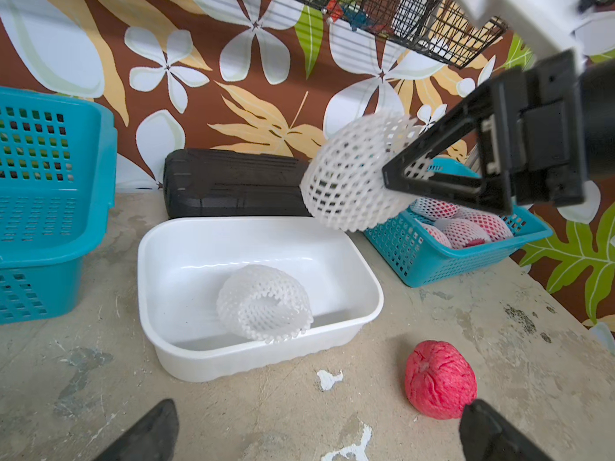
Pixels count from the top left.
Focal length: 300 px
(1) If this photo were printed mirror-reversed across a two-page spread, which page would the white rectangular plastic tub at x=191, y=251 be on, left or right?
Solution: right
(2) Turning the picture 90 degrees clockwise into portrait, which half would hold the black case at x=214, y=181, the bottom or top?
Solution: top
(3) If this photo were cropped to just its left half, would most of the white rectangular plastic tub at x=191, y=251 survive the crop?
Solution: yes
